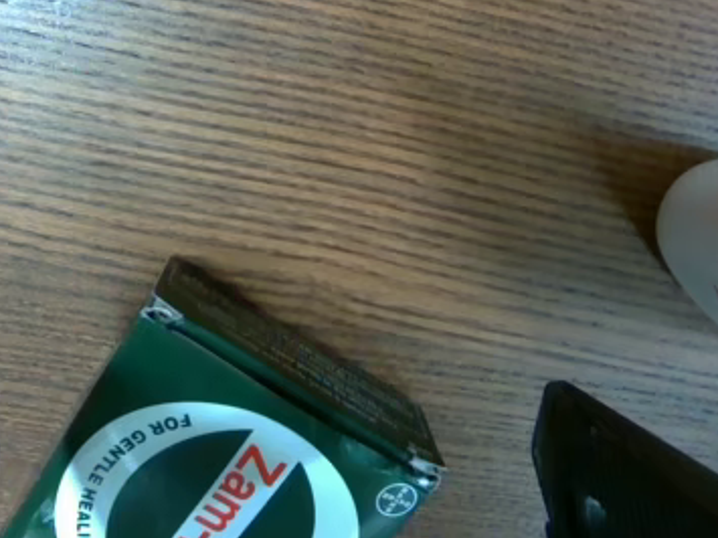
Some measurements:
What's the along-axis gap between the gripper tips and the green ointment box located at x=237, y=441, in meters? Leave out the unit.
0.012

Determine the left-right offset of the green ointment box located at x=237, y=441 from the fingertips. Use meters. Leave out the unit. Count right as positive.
-0.005

